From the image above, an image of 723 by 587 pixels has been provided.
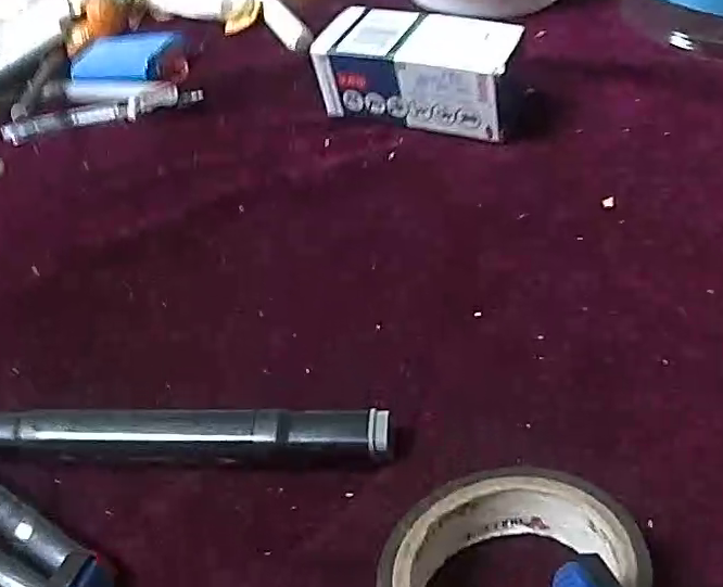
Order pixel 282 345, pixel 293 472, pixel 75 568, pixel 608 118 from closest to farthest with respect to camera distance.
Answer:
pixel 75 568, pixel 293 472, pixel 282 345, pixel 608 118

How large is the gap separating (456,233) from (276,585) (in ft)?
0.411

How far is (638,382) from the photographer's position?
0.569ft

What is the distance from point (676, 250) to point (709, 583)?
4.19 inches

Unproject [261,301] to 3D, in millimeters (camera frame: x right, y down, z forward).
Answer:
(-33, 2, 220)

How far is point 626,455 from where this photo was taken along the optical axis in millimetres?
161

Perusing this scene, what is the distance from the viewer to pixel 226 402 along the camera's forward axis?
7.77 inches

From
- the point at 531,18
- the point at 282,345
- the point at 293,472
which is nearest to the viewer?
the point at 293,472

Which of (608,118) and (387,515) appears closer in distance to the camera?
(387,515)

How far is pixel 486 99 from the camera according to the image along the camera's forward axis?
0.755ft

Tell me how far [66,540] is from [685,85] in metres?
0.283

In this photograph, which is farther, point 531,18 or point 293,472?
point 531,18

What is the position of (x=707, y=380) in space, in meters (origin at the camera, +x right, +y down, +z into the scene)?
(0.098, 0.022, 0.169)

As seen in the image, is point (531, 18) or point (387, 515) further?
point (531, 18)

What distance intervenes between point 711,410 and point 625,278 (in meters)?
0.051

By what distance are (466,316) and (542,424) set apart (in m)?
0.043

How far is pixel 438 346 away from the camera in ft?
0.639

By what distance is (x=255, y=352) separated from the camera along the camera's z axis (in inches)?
8.15

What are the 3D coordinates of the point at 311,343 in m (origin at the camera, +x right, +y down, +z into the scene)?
(-0.016, 0.015, 0.205)

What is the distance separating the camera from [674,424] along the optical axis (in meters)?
0.163

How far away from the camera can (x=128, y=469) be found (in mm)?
189

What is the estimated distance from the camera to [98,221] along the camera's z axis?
0.268m

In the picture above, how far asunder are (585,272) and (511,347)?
0.120 ft
